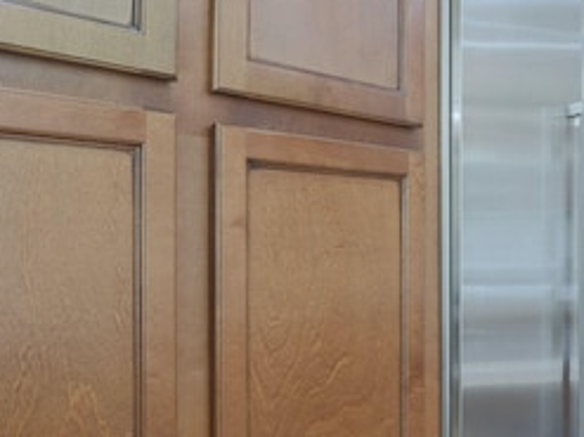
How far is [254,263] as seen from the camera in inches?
44.0

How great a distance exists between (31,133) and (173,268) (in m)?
0.23

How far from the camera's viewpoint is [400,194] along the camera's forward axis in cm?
131

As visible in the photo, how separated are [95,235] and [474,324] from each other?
77 centimetres

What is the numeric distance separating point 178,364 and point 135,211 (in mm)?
209

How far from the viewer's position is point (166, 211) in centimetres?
103

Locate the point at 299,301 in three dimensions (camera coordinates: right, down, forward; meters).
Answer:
(0.02, 0.13, 1.17)

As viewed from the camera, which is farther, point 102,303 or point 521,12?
point 521,12

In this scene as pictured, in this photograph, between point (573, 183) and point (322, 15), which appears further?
point (573, 183)

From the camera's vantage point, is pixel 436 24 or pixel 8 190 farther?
pixel 436 24

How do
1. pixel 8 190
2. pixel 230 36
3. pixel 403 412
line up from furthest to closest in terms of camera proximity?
1. pixel 403 412
2. pixel 230 36
3. pixel 8 190

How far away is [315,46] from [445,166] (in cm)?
37

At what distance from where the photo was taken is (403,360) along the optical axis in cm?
130

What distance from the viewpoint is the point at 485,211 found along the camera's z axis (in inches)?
58.0

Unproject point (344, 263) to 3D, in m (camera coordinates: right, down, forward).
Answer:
(0.09, 0.07, 1.22)

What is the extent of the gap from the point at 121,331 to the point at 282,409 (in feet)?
0.93

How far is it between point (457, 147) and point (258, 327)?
55cm

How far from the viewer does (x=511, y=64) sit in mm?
1540

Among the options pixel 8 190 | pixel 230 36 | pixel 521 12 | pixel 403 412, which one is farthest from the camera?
pixel 521 12

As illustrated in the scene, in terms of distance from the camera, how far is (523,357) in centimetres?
154

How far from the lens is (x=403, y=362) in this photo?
130 cm

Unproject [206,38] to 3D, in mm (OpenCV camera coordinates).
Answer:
(-105, -239, 1078)

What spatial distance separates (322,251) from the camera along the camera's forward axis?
1.19m
